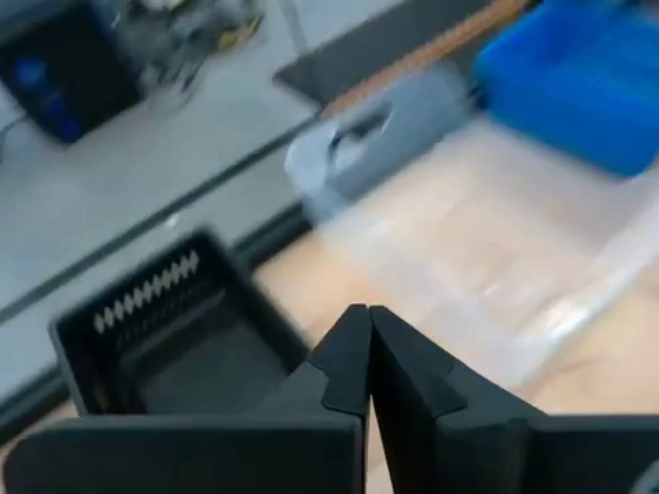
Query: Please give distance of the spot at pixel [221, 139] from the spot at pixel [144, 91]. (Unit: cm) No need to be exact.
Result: 65 cm.
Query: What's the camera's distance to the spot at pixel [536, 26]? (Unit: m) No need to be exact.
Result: 0.38 m.
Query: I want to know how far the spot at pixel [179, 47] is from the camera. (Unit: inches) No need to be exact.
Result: 95 in.
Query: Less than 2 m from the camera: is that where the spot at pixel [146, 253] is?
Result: Yep.
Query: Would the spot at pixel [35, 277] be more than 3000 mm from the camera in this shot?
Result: Nope.
